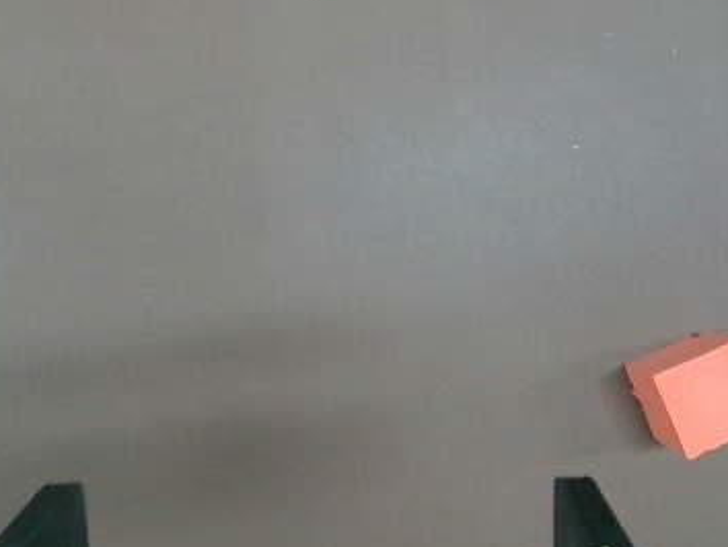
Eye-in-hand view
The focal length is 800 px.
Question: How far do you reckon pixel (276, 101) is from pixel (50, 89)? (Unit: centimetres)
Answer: approx 16.5 cm

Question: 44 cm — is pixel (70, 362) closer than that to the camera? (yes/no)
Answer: No

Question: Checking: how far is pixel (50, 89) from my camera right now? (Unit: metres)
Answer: The depth is 0.570 m.

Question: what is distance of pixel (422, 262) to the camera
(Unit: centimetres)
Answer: That's 57.4 cm.

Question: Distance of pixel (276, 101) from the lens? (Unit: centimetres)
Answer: Roughly 56.9 cm.

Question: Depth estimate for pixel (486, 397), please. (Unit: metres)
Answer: 0.578 m or so.

